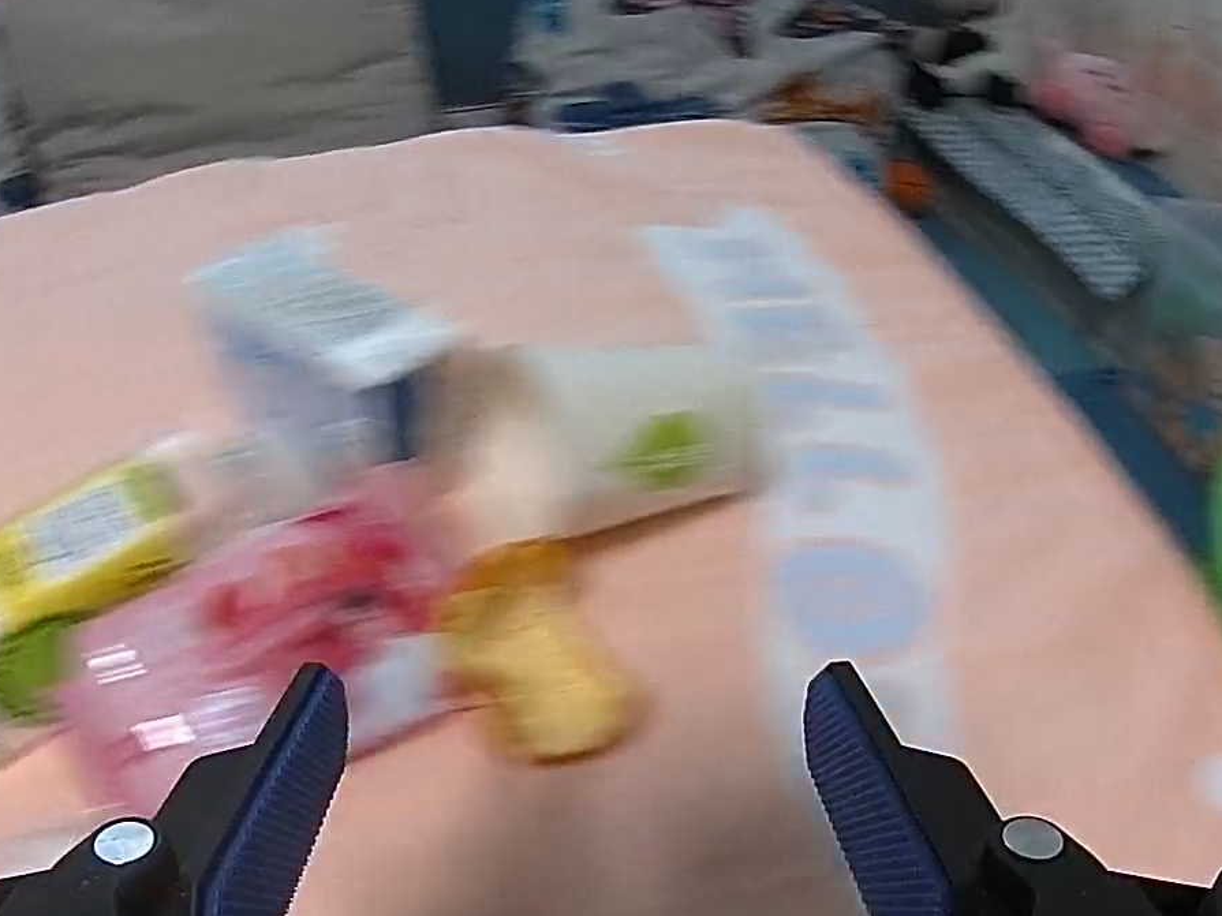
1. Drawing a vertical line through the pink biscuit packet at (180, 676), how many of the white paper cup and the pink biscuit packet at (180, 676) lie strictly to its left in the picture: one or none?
None
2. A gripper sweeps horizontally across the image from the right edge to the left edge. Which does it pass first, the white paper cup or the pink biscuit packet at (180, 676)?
The white paper cup
